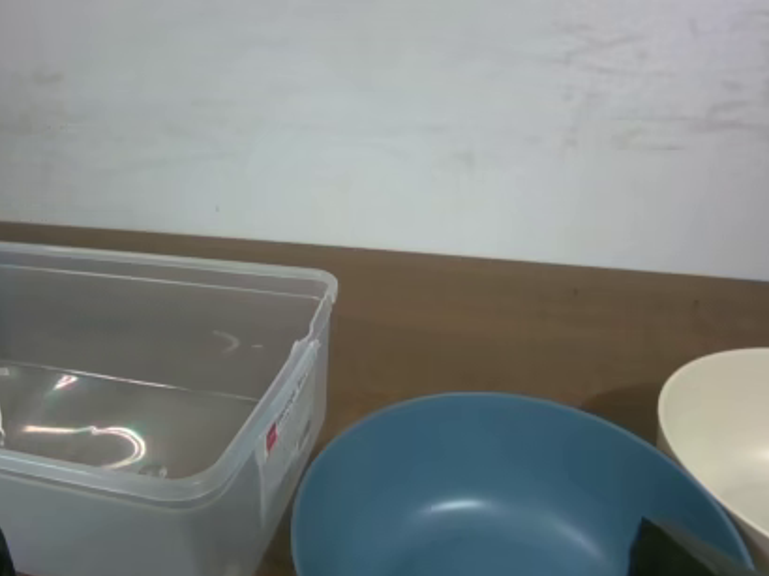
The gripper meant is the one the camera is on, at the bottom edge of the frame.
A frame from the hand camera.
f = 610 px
| distance, fingertips to the container at x=89, y=406 | 36.1 centimeters |
| distance, fingertips to the blue bowl at x=475, y=500 | 24.0 centimeters |
